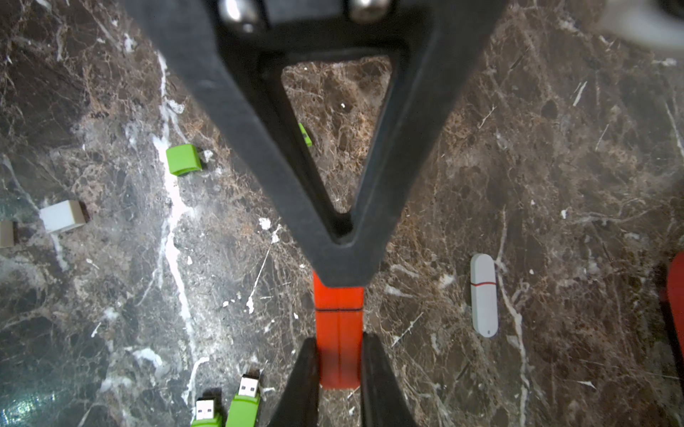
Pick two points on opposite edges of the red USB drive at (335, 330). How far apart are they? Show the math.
Real span ≈ 1.7 cm
Edges: (316, 331), (362, 329)
Apparent span = √((362 - 316)² + (331 - 329)²) = 46 px
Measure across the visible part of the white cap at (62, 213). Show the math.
Real span ≈ 1.8 cm
Edges: (59, 202), (68, 230)
Apparent span = √((68 - 59)² + (230 - 202)²) = 29 px
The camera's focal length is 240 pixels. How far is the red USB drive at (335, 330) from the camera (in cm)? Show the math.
Distance = focal length · real span / apparent span = 240 · 1.7 / 46 = 8.9 cm
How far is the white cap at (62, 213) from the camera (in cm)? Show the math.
Distance = focal length · real span / apparent span = 240 · 1.8 / 29 = 14.9 cm
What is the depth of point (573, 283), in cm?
20.7
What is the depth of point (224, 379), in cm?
17.1
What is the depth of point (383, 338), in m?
0.18
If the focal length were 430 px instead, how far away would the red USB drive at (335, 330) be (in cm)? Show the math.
Distance = focal length · real span / apparent span = 430 · 1.7 / 46 = 15.9 cm
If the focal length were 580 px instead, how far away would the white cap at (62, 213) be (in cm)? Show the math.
Distance = focal length · real span / apparent span = 580 · 1.8 / 29 = 36.0 cm
